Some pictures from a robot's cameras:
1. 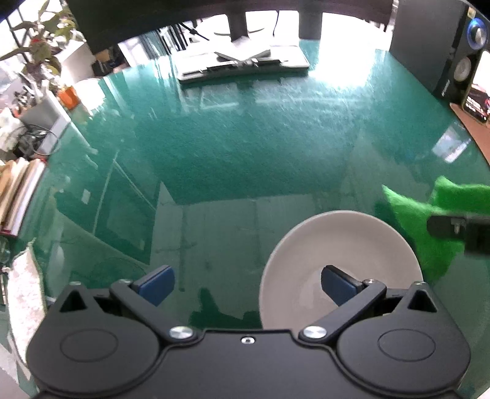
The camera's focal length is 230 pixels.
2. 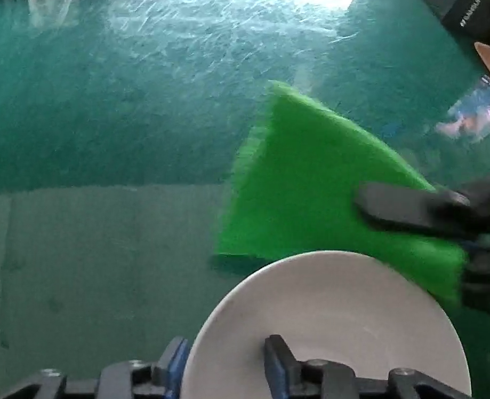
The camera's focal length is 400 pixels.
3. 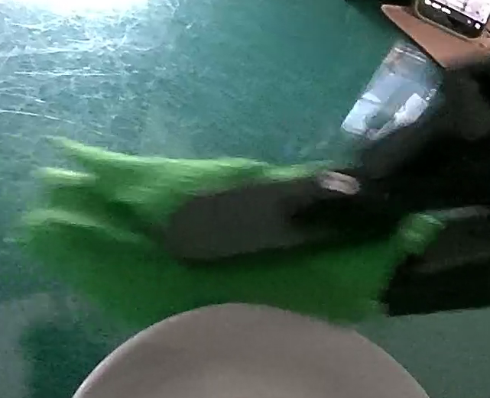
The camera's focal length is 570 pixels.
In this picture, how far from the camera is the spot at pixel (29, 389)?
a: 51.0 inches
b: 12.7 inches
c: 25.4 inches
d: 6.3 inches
d
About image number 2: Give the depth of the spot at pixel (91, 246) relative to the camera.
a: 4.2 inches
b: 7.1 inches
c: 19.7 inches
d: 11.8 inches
b
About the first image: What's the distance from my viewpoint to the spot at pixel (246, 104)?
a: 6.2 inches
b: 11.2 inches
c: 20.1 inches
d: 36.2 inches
b
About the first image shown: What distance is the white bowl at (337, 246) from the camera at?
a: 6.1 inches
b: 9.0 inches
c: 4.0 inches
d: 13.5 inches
a
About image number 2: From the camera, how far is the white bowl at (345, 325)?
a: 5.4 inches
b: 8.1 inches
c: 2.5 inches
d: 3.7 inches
a
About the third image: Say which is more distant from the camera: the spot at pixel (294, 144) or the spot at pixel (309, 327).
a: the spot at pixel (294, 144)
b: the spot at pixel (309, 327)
a
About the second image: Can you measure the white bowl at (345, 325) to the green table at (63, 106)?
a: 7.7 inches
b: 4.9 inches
a
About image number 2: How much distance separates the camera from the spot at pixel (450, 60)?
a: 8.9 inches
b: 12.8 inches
b
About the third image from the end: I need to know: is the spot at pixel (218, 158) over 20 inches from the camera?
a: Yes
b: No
b
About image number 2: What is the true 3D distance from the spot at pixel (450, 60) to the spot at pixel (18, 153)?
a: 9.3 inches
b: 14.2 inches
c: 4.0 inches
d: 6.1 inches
b
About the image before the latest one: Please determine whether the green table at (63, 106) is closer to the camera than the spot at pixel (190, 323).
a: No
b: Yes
a
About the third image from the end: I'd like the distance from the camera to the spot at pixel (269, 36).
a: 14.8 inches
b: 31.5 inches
a
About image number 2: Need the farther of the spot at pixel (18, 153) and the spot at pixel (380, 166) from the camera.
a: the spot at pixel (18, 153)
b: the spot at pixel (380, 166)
a
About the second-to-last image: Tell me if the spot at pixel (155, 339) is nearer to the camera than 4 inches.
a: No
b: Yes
a
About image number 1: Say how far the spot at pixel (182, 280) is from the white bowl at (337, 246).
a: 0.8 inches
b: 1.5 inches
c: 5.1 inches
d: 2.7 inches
c
